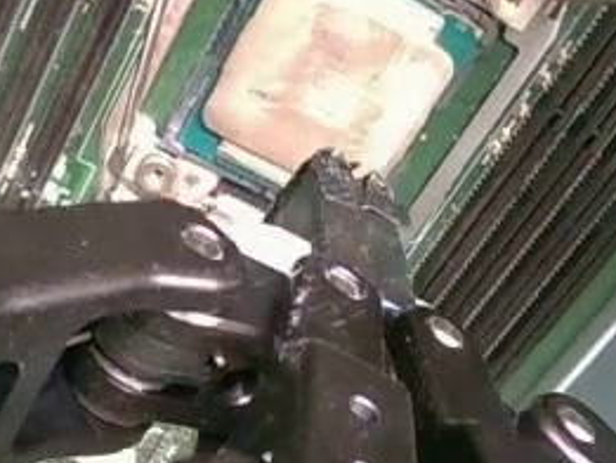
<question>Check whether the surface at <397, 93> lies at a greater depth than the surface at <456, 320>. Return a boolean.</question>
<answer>false</answer>
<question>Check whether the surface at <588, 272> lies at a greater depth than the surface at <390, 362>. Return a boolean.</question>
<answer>true</answer>
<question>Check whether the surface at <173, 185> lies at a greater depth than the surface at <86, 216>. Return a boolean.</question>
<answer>true</answer>
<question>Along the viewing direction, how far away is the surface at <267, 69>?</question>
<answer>about 19.5 cm</answer>
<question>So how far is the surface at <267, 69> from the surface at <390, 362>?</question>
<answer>about 9.3 cm</answer>
